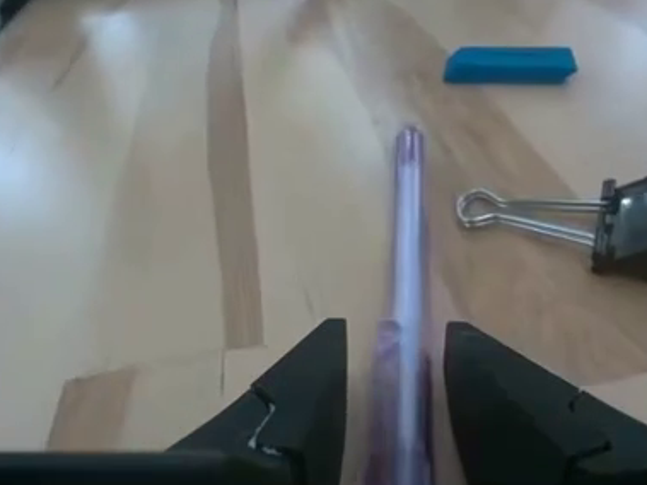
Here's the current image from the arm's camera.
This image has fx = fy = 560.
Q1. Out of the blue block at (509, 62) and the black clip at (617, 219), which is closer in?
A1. black clip

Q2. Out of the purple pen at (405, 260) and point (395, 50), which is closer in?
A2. purple pen at (405, 260)

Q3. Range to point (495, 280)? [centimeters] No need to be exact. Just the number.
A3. 14

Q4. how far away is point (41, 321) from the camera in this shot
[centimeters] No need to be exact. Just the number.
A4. 14

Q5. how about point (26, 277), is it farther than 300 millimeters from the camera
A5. No.

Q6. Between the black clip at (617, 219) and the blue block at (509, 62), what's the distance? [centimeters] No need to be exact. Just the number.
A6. 11

